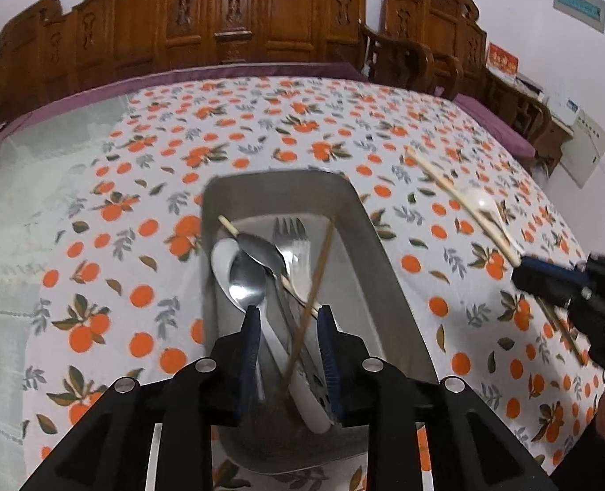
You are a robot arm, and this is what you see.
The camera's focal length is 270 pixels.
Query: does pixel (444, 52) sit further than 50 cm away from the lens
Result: Yes.
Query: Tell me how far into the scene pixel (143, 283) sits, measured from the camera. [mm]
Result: Approx. 200 mm.
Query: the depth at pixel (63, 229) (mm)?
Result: Approx. 219 mm.
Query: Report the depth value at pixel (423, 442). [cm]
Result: Approx. 14.5 cm.
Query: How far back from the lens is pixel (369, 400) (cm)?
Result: Approx. 6.9 cm.
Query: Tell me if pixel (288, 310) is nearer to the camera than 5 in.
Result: No.
